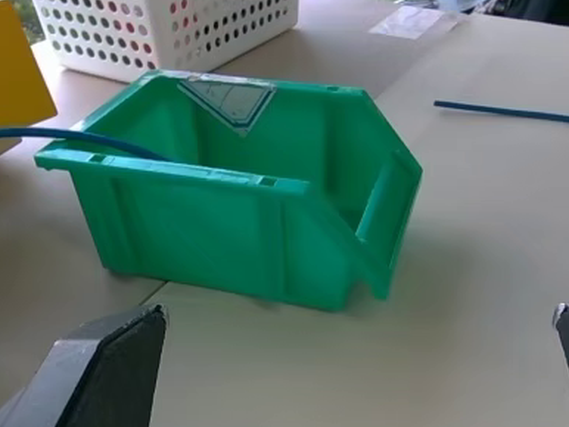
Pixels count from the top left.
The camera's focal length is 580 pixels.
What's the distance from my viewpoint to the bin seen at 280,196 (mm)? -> The bin seen at 280,196 sits about 253 millimetres away.
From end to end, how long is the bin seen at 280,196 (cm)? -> Approximately 19.2 centimetres.
